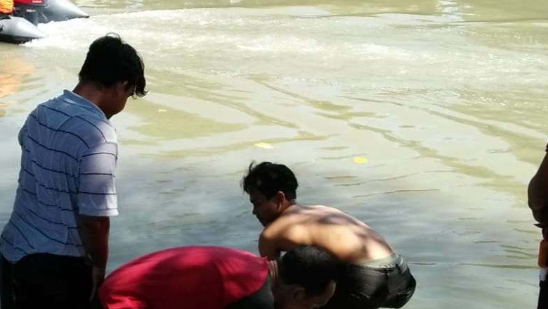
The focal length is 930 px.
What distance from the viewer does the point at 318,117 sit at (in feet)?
32.5

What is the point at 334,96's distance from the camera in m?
10.6

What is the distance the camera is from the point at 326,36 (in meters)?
13.6

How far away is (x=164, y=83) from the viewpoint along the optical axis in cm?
1129

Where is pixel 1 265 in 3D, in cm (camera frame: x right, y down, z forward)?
(-108, 44, 360)

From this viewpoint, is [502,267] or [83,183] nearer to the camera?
[83,183]

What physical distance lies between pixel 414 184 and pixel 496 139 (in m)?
1.54

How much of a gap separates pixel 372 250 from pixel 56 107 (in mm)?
1596

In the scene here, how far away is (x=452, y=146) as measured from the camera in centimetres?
897

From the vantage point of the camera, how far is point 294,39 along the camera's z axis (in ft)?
44.0

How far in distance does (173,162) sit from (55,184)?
5185mm

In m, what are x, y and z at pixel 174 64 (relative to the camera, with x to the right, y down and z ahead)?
(-1.30, -1.18, 12.22)

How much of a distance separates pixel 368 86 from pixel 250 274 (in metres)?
8.02

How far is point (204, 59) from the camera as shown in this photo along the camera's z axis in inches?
490

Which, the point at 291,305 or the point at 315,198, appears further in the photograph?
the point at 315,198

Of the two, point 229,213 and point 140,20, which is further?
point 140,20

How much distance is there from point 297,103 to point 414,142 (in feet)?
5.84

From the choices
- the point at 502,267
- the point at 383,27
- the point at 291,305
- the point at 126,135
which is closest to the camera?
the point at 291,305

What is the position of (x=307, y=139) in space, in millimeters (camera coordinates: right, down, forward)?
(321, -149, 9269)

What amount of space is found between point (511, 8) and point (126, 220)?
10627 millimetres

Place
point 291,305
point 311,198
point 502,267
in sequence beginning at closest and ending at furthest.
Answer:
point 291,305 < point 502,267 < point 311,198

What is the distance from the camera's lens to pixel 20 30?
13497mm

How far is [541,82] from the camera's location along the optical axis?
11078mm
